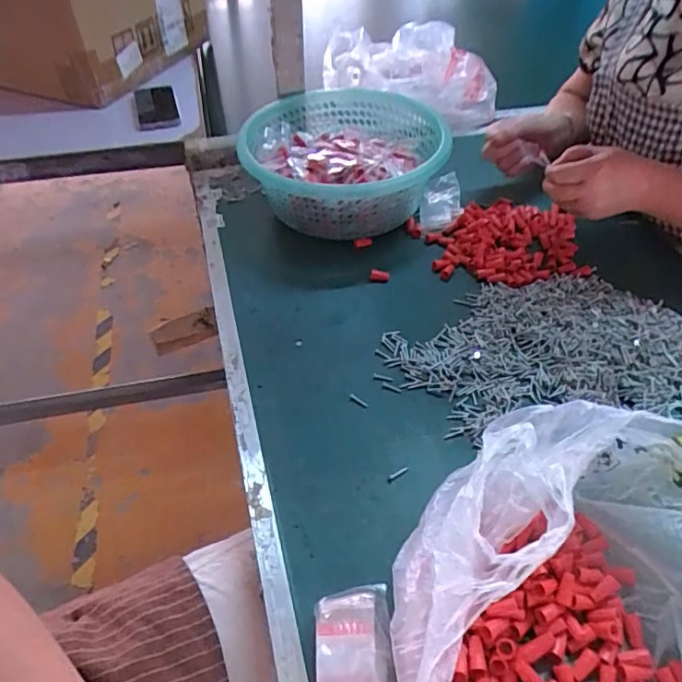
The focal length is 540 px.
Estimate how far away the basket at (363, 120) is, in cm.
76.4
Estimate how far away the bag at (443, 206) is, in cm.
75.3
